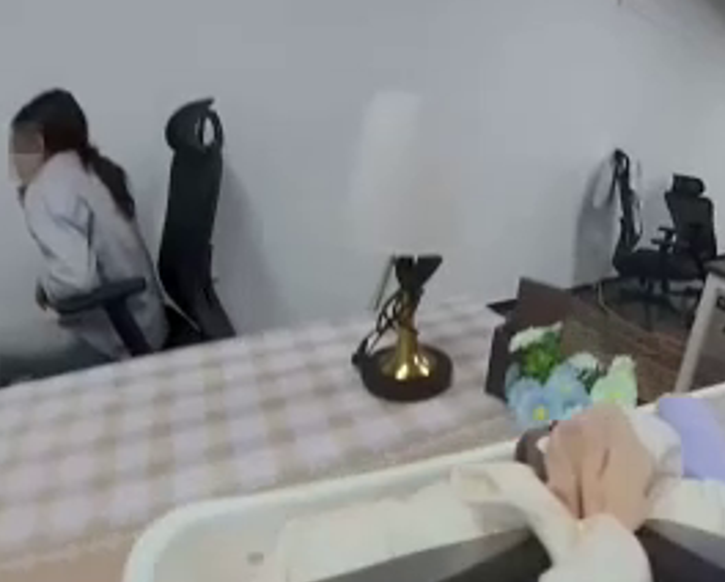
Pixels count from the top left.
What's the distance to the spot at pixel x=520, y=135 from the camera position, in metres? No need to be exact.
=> 2.1m
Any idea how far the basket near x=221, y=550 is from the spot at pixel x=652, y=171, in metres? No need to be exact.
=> 3.4m
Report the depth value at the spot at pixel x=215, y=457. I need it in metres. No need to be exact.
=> 0.5m
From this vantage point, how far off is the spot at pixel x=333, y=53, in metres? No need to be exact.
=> 1.6m
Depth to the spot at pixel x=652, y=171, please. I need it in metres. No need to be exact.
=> 2.5m
